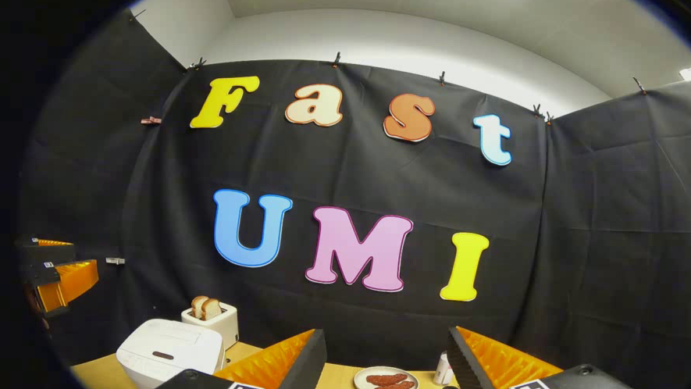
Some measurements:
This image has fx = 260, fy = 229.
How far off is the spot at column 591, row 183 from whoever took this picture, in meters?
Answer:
Close to 0.654 meters.
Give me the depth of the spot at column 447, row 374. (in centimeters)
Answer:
I'd say 51.8 centimeters.
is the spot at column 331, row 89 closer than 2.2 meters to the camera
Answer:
yes
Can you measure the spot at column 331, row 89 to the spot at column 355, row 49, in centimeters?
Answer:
Somewhere around 50.5 centimeters.
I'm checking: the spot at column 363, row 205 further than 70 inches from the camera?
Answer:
no
